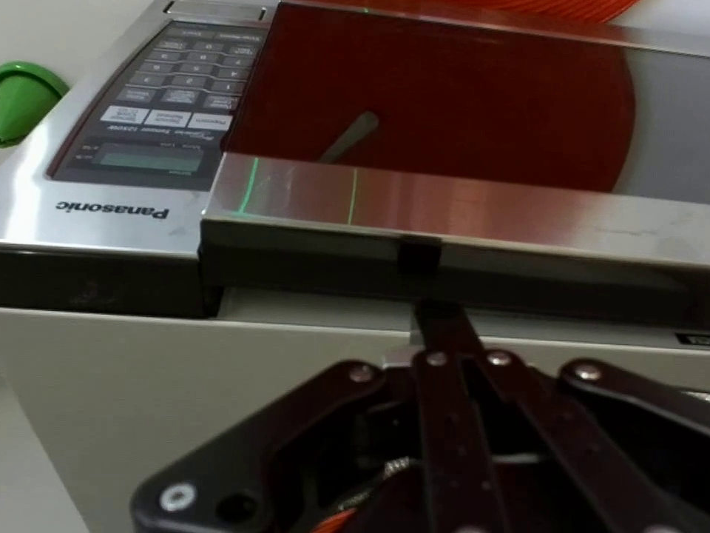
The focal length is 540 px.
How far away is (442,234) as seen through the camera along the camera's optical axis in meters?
0.180

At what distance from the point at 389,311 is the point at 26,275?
5.07 inches

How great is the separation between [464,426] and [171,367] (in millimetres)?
150

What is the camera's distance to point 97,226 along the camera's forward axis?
187mm

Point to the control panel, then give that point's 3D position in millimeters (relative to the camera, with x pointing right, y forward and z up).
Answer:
[175, 97], at (-89, 267, 84)

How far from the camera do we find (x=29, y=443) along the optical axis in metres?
0.626

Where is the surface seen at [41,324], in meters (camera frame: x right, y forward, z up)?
(-0.115, 0.197, -0.021)

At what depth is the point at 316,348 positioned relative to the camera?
20.6 cm

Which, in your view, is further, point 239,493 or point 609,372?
point 609,372

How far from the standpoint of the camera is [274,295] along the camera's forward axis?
0.684ft

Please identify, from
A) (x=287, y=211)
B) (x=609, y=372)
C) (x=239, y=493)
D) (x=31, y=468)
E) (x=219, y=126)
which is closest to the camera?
(x=239, y=493)

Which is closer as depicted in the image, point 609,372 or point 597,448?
point 597,448

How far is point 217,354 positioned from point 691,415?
0.156m

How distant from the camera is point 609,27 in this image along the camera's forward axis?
1.369ft

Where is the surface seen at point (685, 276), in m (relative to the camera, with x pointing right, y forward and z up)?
(0.114, 0.191, -0.004)

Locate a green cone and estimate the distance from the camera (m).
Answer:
(21, 104), 0.424 m

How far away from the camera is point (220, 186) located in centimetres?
18.6

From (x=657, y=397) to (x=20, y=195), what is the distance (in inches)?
8.21

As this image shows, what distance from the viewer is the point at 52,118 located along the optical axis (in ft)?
0.788
